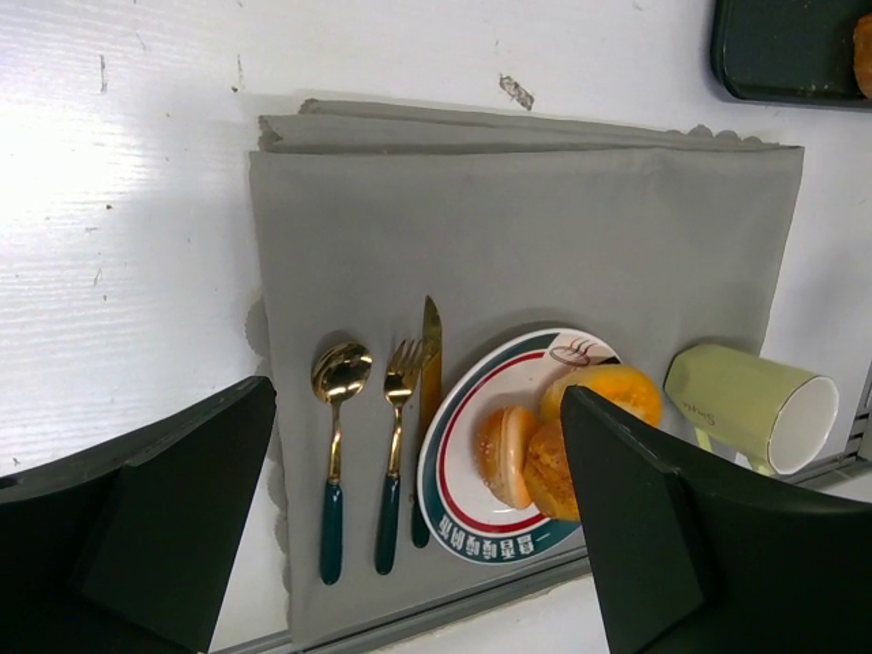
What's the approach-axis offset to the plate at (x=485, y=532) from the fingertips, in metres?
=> 0.066 metres
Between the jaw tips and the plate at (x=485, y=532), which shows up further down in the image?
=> The plate at (x=485, y=532)
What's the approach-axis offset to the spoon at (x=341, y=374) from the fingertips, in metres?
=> 0.108 metres
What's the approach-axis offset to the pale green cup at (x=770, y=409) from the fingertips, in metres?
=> 0.124 metres
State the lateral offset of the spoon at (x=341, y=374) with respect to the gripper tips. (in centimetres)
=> Left by 5.3 centimetres
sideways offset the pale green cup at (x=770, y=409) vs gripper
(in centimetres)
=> Right by 25.1 centimetres
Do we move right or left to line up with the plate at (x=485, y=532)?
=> Right
